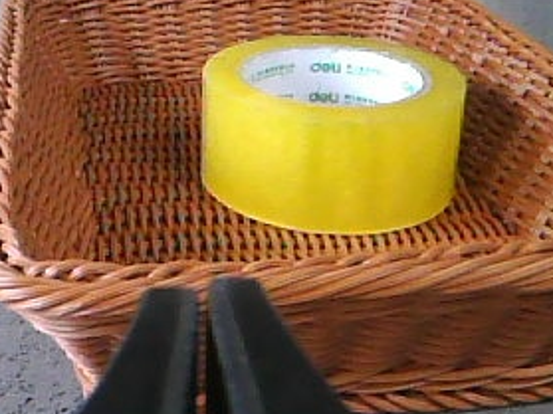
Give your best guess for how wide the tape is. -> approx. 4.1 in
